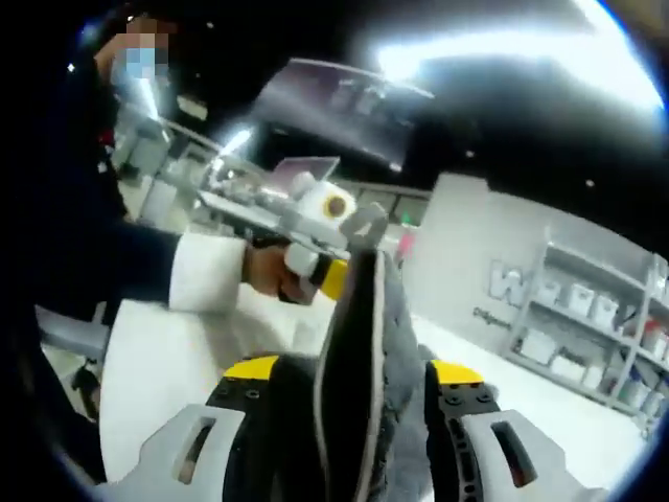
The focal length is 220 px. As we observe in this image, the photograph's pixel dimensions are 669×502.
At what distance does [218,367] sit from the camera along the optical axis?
0.154m

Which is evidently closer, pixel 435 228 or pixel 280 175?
pixel 280 175

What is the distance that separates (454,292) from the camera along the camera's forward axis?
254.3 centimetres

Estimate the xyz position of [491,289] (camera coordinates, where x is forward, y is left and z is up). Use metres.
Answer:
(2.267, -1.721, -0.342)

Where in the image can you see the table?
[167, 366]

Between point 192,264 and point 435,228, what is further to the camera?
point 435,228

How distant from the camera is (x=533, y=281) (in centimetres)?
148.5

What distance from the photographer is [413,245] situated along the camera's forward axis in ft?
9.721

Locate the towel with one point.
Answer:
(360, 356)

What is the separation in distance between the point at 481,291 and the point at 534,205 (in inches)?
54.78

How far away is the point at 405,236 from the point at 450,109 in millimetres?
1769

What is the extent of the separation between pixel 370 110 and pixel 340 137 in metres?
0.143

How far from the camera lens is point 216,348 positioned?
17.8 cm

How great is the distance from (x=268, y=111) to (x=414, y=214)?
3.502 metres

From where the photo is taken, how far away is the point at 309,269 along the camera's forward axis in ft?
0.549

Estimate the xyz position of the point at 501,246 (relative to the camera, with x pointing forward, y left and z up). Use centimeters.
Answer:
(230.7, -190.4, 18.2)

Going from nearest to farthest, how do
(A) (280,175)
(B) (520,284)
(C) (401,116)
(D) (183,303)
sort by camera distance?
(D) (183,303)
(C) (401,116)
(A) (280,175)
(B) (520,284)

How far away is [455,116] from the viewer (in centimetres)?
193.3

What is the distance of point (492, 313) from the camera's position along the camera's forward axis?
2.184 m
